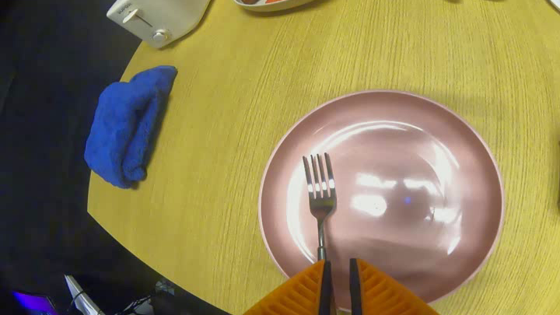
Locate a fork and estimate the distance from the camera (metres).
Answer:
(320,184), 0.213 metres

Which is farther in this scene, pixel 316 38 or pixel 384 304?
pixel 316 38

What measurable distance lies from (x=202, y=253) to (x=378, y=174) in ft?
0.713

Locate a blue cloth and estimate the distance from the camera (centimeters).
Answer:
[127,124], 30.5 centimeters

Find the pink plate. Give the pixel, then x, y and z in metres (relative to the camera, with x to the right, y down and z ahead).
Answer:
(437, 138), at (0.125, -0.019, 0.176)

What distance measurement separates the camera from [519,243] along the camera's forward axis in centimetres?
13.0

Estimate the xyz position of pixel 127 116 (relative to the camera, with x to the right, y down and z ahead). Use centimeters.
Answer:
(-21.6, -6.4, 30.3)

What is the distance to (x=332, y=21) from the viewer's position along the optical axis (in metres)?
0.269

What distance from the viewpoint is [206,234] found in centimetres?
27.0

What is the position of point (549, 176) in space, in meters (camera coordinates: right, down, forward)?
(0.230, 0.017, 0.127)

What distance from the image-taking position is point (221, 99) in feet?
1.004

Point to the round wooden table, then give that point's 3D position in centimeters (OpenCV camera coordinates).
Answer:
(383, 44), at (10.3, -14.2, 23.3)

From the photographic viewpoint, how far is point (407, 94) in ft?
0.583

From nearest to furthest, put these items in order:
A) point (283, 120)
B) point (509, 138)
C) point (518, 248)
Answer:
point (518, 248) < point (509, 138) < point (283, 120)

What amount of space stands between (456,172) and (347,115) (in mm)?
107

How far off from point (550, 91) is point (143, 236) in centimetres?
55.7

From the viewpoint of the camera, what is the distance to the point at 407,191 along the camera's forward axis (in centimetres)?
18.2

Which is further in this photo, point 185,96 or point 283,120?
point 185,96

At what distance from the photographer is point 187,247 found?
281mm

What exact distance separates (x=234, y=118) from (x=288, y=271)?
194 millimetres

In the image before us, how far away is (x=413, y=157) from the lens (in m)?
0.185
